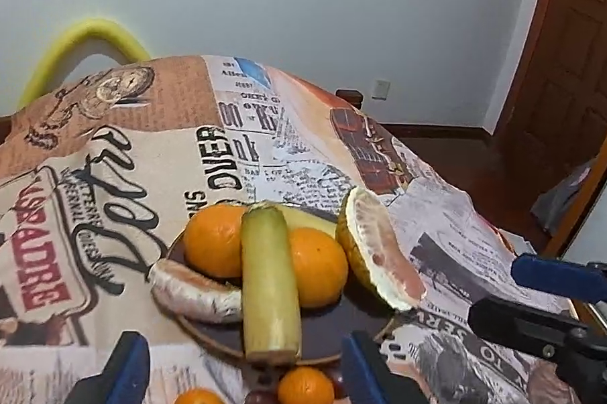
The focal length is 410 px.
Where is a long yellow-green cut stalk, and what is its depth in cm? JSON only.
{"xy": [271, 297], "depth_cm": 24.9}
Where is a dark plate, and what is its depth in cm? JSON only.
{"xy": [360, 309], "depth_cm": 31.7}
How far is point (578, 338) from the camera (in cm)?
10.4
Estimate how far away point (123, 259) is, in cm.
33.5
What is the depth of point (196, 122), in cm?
53.5
